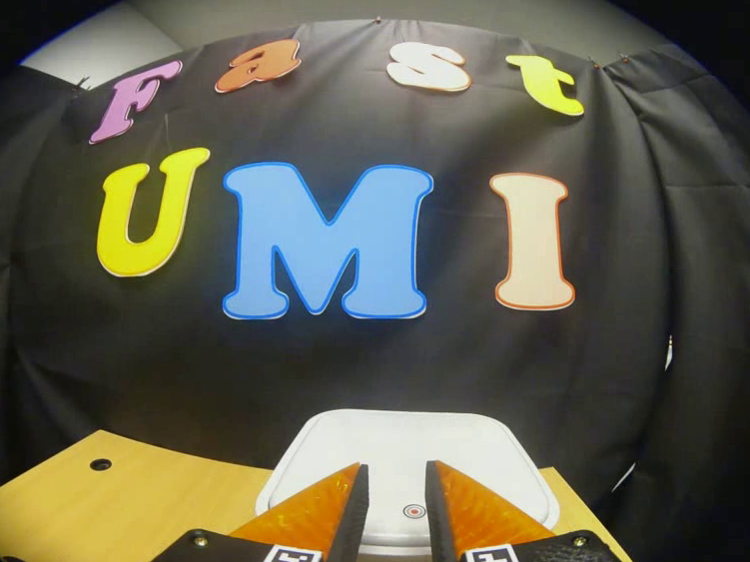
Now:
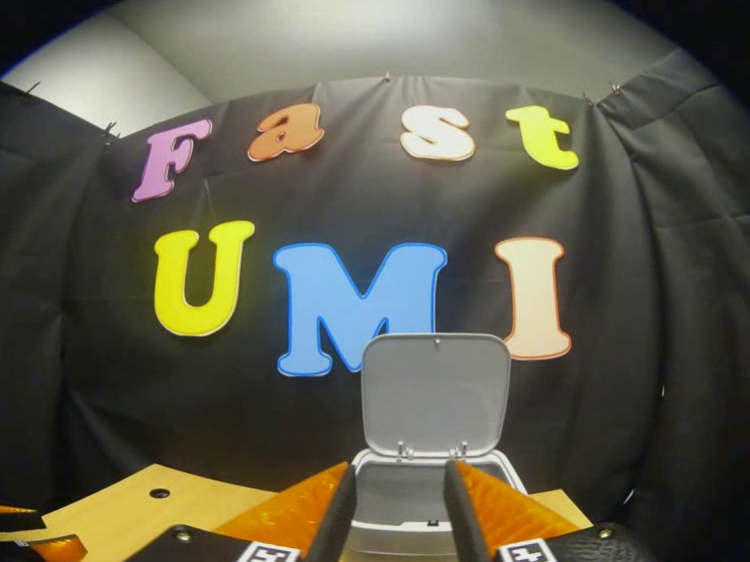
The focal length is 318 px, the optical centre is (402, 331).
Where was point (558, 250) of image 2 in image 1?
[562, 190]
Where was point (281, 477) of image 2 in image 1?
[231, 444]
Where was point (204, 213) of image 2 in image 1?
[159, 146]
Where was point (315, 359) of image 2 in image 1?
[268, 299]
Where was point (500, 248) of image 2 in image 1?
[496, 181]
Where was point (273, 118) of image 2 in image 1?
[247, 54]
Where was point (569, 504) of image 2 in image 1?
[560, 485]
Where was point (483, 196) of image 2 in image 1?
[478, 125]
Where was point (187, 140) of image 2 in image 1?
[154, 81]
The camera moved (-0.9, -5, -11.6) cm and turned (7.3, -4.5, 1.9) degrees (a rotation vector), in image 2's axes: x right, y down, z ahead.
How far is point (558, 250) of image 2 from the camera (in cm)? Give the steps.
Same point in image 1: (562, 190)
Lens distortion: too large to triangulate
Depth: about 64.5 cm
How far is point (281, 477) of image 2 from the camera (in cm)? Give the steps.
Same point in image 1: (231, 444)
Lens distortion: too large to triangulate
Depth: about 63.6 cm
